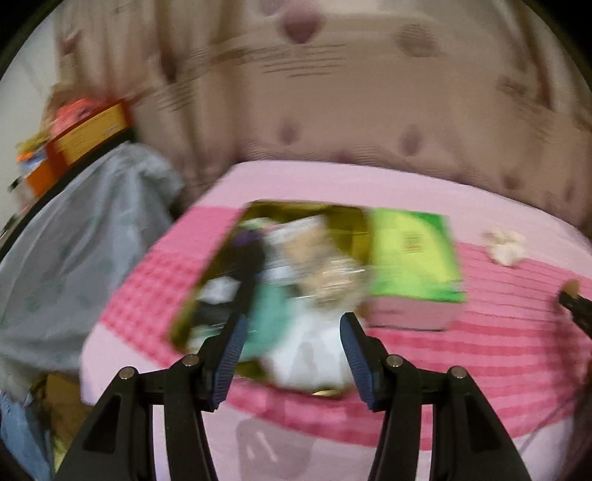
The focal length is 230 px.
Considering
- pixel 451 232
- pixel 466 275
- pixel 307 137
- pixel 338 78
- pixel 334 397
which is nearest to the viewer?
pixel 334 397

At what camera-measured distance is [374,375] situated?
0.068 meters

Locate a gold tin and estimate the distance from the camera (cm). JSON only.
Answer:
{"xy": [185, 326], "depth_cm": 20.2}

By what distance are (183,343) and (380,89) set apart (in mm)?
529

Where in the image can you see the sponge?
(570, 289)

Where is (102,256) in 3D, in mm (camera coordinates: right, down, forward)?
(-615, 9, 542)

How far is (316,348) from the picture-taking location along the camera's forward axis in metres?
0.165

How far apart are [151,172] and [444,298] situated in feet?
2.839

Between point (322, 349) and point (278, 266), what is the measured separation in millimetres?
89

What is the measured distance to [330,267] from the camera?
0.197 m

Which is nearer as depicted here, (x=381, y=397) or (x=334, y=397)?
(x=381, y=397)

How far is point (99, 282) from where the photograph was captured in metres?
0.533

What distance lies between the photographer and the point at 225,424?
0.523ft

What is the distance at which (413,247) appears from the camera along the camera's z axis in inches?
7.93

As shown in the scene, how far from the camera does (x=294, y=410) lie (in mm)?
167

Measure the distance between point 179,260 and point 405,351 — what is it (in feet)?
1.072

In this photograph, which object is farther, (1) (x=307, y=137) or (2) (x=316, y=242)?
(1) (x=307, y=137)

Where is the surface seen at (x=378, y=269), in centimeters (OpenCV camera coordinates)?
(7.6, 1.4, 19.3)

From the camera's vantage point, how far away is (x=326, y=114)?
1.404ft
